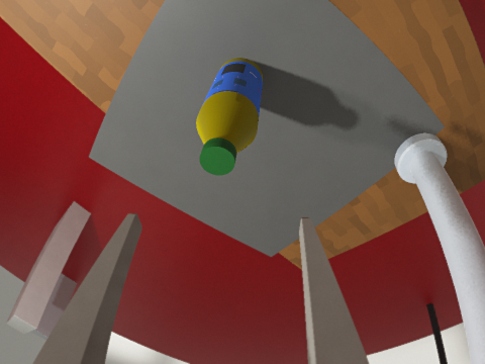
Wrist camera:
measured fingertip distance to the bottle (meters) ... 0.135
